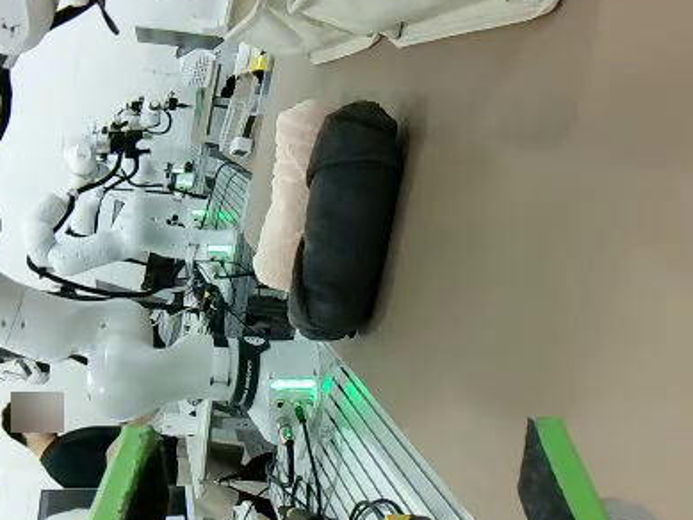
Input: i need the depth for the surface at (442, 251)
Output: 48 centimeters
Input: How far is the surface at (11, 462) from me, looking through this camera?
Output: 407 centimeters
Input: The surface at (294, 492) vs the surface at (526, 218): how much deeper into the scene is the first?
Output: 74 centimeters
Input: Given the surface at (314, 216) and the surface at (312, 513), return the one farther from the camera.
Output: the surface at (312, 513)
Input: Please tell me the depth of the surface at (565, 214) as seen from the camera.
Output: 35 centimeters
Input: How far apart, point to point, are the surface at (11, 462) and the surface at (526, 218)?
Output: 471 centimeters
